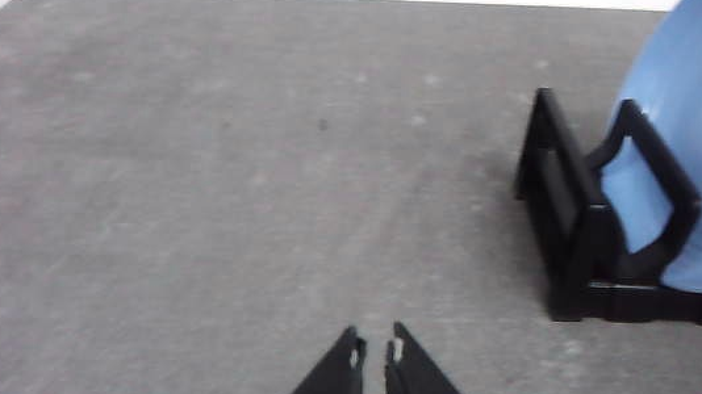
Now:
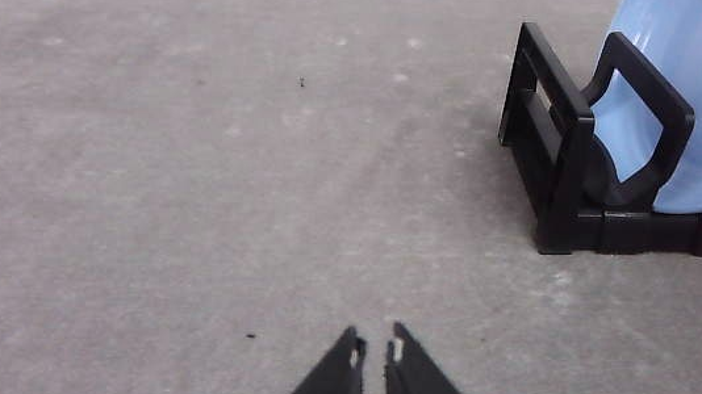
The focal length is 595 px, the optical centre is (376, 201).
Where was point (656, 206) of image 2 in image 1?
[664, 281]
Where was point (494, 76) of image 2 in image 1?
[510, 119]
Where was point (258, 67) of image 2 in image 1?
[281, 107]
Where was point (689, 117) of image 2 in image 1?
[696, 203]
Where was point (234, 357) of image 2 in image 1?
out of view
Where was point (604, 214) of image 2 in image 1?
[614, 286]
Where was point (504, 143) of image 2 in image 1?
[518, 197]
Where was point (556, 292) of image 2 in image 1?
[567, 362]
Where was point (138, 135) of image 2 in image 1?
[169, 184]
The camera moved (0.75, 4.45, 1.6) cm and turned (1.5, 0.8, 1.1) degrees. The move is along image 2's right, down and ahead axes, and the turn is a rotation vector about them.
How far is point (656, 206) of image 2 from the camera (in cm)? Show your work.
In image 1: (664, 281)
Lens distortion: small
Without the rotation = (664, 281) rotated by (-1.5, -0.8, -1.1) degrees = (656, 291)
Parallax in y = 291 - 206 = 85 px
Pixels from centre = 291 - 201 = 90 px
Depth = (focal length × move down - pixels from centre × move ahead) / parallax = (595 × 4.45 - 90 × 1.6) / 85 = (2647.75 - 144) / 85 = 2503.75 / 85 = 29.5 cm
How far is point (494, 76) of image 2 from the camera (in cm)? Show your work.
In image 1: (510, 119)
Lens distortion: small
Without the rotation = (510, 119) rotated by (-1.5, -0.8, -1.1) degrees = (499, 133)
Parallax in y = 133 - 76 = 57 px
Pixels from centre = 133 - 201 = -68 px
Depth = (focal length × move down - pixels from centre × move ahead) / parallax = (595 × 4.45 - (-68) × 1.6) / 57 = (2647.75 - (-108.8)) / 57 = 2756.55 / 57 = 48.4 cm
